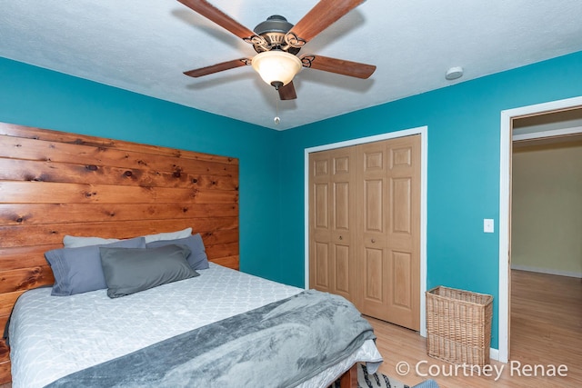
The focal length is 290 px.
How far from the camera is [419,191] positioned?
2975 mm

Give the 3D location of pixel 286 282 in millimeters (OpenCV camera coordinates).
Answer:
(-60, 1299, 4273)

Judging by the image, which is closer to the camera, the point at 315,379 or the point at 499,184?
the point at 315,379

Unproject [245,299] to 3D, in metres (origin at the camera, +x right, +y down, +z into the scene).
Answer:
(-0.32, 0.74, 2.04)

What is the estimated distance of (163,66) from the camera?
2.37m

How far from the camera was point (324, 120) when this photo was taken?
12.6 feet

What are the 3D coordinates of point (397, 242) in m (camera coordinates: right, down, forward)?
(1.15, 0.52, 3.12)

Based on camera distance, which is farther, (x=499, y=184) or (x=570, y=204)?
(x=570, y=204)

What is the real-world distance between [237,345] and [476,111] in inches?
107

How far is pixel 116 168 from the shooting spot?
2752 millimetres

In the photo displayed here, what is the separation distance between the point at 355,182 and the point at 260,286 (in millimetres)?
1793

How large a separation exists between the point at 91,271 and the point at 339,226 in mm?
2607

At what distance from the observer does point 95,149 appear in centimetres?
262

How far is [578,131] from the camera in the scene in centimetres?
318

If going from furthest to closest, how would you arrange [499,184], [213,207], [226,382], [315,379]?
[213,207] → [499,184] → [315,379] → [226,382]

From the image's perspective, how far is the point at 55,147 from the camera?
95.5 inches

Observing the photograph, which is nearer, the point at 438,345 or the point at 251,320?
the point at 251,320

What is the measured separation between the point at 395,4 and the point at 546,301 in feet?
14.3

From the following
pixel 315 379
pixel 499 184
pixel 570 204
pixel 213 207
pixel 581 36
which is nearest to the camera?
pixel 315 379

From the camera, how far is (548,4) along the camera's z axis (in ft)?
5.33

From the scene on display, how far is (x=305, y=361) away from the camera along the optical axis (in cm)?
153

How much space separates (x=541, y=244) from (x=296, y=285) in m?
4.70

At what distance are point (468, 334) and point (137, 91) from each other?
3.71 meters
